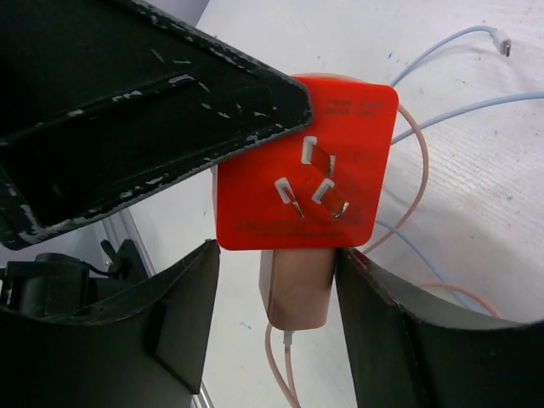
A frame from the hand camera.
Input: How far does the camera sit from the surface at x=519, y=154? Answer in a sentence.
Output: In this image, the depth of the surface at x=519, y=154 is roughly 19.9 cm.
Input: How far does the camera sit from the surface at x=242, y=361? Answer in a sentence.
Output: In this image, the depth of the surface at x=242, y=361 is roughly 30.7 cm.
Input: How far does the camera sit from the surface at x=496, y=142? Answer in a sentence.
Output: In this image, the depth of the surface at x=496, y=142 is roughly 20.9 cm.
